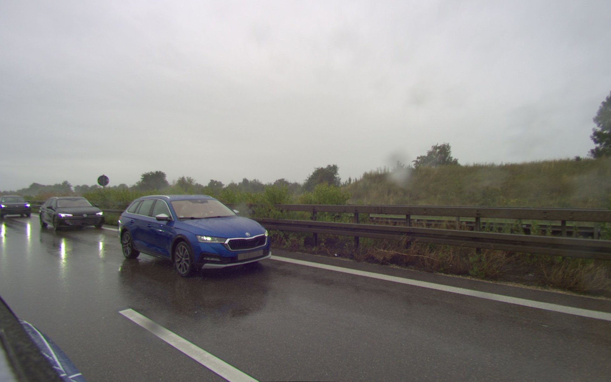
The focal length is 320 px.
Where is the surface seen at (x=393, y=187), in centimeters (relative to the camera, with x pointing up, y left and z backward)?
(35, -1083, -3710)

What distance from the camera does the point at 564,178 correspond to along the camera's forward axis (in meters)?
27.3

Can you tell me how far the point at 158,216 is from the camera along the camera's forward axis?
6.47m

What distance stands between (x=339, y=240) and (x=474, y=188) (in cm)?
2717

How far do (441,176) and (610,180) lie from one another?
13412 mm

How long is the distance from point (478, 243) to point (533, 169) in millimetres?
31144

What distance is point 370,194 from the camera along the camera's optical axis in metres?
37.2

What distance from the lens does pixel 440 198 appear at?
30676mm

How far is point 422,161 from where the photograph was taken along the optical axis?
250 feet

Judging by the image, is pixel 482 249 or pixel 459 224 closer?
pixel 482 249

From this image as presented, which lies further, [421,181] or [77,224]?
[421,181]

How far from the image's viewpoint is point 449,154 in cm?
7201

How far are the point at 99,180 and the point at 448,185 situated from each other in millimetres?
31654

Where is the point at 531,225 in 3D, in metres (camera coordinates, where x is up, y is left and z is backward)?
(-0.82, -5.50, -7.58)

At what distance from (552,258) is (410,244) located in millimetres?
2830

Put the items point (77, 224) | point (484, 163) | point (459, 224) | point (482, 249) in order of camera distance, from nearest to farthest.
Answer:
point (482, 249) < point (459, 224) < point (77, 224) < point (484, 163)

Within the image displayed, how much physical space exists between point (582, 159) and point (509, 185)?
7.12 meters

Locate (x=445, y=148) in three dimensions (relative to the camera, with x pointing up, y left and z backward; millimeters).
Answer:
(9103, -32682, -71760)

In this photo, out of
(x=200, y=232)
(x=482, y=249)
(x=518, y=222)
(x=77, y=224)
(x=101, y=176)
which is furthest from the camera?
(x=101, y=176)

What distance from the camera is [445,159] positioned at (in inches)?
2875

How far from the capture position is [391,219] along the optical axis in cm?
985

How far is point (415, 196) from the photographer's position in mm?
32661

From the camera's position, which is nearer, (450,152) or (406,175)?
(406,175)
